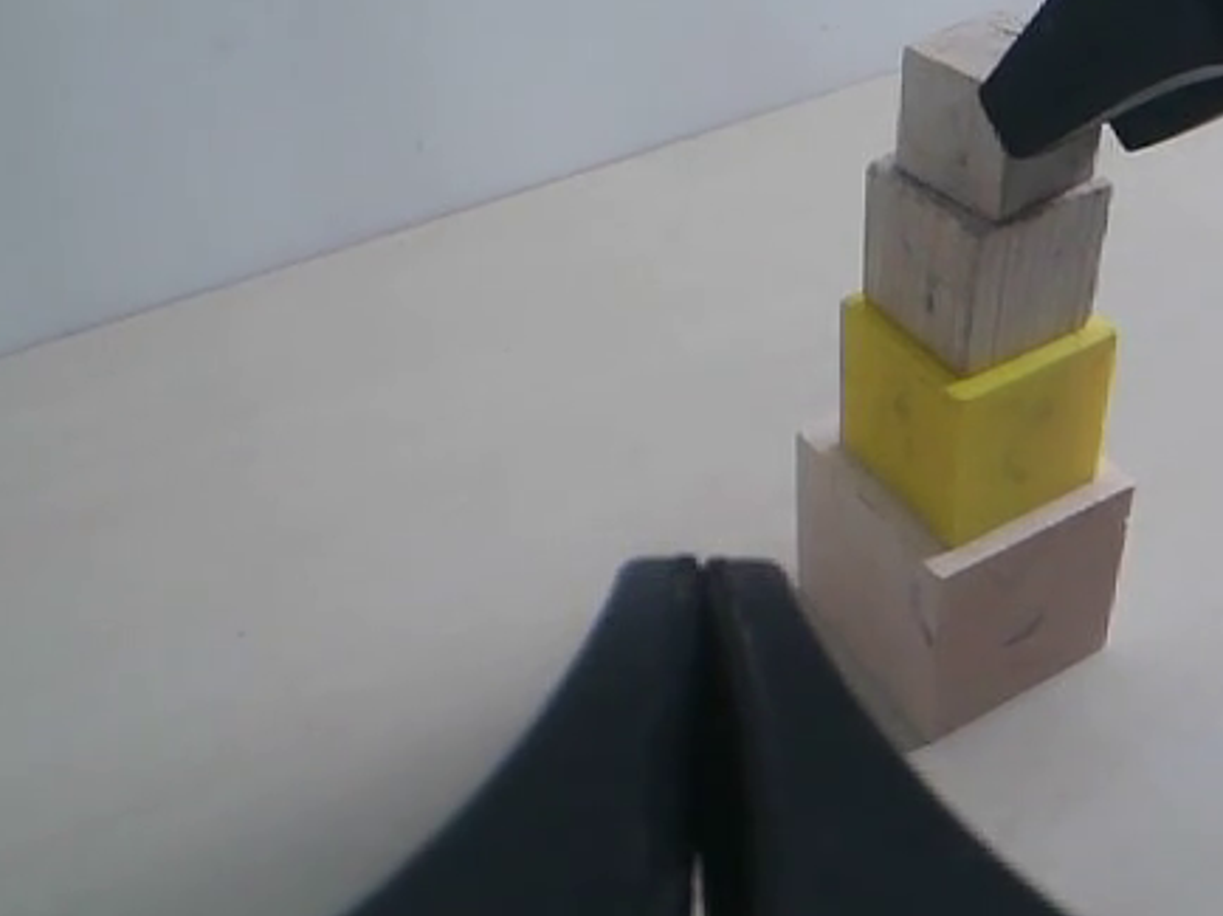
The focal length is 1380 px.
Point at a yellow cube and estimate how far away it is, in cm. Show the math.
Position in the image: (976, 452)
Endpoints: (845, 415), (1103, 439)
Size in the image = √((1103 - 845)² + (439 - 415)²) = 259 px
True size ≈ 7.4 cm
Distance = focal length × true size / size in the image = 1380 × 7.4 / 259 = 39.4 cm
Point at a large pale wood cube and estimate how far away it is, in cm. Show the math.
Position in the image: (982, 291)
Endpoints: (866, 260), (1093, 281)
Size in the image = √((1093 - 866)² + (281 - 260)²) = 228 px
True size ≈ 6.0 cm
Distance = focal length × true size / size in the image = 1380 × 6.0 / 228 = 36.3 cm
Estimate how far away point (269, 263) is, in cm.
64.3
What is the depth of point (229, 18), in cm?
57.2
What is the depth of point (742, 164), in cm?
70.9
